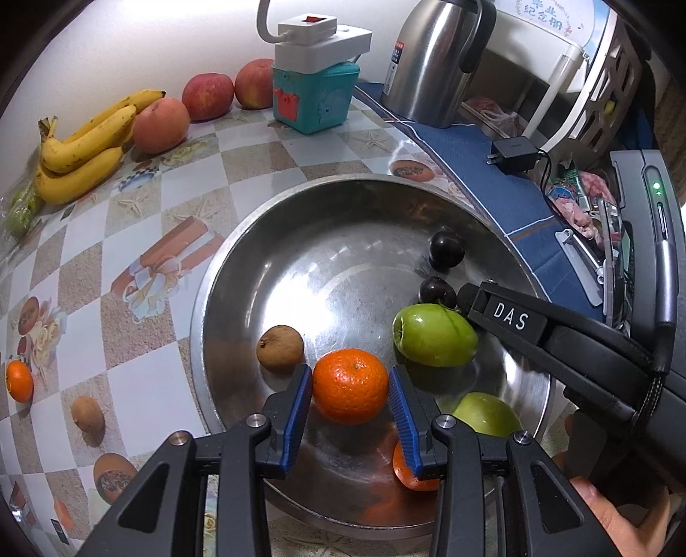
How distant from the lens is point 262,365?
5.66 inches

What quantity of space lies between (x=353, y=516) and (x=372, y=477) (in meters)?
0.03

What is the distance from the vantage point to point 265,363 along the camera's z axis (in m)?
0.13

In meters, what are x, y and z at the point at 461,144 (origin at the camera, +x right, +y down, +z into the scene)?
(0.167, -0.231, 0.310)

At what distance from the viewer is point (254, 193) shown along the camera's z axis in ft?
0.65

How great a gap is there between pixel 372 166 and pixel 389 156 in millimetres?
34

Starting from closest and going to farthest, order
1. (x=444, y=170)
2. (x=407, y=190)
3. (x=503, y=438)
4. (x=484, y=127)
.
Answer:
1. (x=503, y=438)
2. (x=407, y=190)
3. (x=444, y=170)
4. (x=484, y=127)

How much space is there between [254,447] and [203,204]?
7.78 inches

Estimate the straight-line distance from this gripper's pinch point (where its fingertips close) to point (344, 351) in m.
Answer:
0.01

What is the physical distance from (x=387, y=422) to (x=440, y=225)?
15.4cm

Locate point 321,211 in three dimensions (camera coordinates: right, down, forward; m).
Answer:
(-0.018, -0.065, 0.179)

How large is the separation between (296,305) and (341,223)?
0.234 ft

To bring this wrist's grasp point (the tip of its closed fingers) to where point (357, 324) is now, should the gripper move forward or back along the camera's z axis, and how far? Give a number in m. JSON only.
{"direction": "forward", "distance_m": 0.037}

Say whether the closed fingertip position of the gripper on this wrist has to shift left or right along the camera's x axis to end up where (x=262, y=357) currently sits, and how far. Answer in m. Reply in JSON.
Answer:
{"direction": "left", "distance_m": 0.044}

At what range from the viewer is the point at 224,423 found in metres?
0.10

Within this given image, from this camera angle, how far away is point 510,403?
0.496 feet

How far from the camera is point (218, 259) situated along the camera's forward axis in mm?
134

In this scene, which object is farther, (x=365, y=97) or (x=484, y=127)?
(x=484, y=127)

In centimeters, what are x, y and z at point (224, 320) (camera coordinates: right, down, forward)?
(-6.7, 1.0, 13.2)

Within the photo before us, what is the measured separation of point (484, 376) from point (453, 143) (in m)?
0.32

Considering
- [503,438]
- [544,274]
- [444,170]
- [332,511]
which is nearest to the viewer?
[503,438]

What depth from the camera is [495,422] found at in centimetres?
11.6

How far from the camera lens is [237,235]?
0.14 meters

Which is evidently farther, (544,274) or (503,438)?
(544,274)

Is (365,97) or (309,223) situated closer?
(309,223)

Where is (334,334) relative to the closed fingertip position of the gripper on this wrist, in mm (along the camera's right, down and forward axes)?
(-8, -15, 31)

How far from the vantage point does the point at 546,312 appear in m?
0.06
